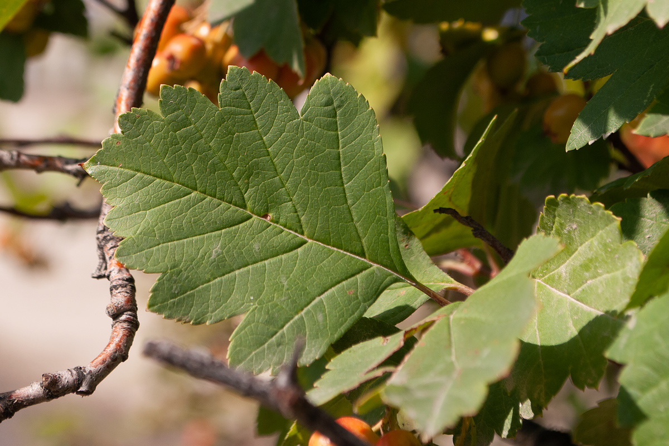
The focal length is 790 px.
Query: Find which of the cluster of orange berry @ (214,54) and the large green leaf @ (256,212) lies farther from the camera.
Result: The cluster of orange berry.
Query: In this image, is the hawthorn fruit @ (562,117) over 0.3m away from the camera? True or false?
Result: False.
